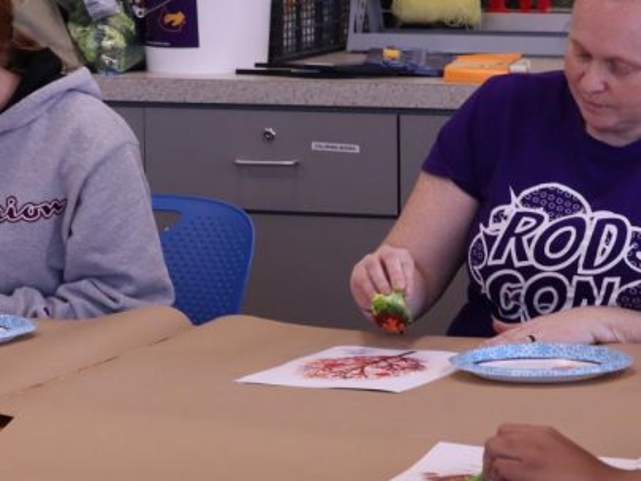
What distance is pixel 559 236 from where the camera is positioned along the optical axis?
478 centimetres

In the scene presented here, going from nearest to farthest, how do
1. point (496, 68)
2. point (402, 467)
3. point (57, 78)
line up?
point (402, 467) → point (57, 78) → point (496, 68)

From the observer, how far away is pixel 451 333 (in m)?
5.02

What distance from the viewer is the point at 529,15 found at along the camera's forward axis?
798 centimetres

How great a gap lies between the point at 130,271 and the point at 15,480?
1.62 meters

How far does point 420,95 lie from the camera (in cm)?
677

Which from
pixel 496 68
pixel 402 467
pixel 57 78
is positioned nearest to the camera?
pixel 402 467

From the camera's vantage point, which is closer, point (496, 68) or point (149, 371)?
point (149, 371)

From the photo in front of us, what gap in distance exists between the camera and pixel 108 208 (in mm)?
5121

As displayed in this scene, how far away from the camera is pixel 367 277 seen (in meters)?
4.74

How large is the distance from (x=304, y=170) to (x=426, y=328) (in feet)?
1.30

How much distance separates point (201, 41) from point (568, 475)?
4.23 metres

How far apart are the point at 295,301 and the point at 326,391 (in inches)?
118

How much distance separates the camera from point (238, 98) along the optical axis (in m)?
7.02

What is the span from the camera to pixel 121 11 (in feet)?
24.3

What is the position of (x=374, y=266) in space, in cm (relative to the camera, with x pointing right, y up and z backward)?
(7, -3, -474)

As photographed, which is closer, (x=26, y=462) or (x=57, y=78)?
(x=26, y=462)

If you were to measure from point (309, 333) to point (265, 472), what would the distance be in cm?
122

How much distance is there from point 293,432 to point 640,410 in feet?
1.32

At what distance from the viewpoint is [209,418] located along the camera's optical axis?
3.85 m

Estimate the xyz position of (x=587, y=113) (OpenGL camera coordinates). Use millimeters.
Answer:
(356, 170, -4715)

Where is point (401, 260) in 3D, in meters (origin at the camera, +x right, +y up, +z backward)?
(0.11, -0.03, -4.73)

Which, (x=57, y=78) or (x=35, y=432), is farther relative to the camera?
(x=57, y=78)
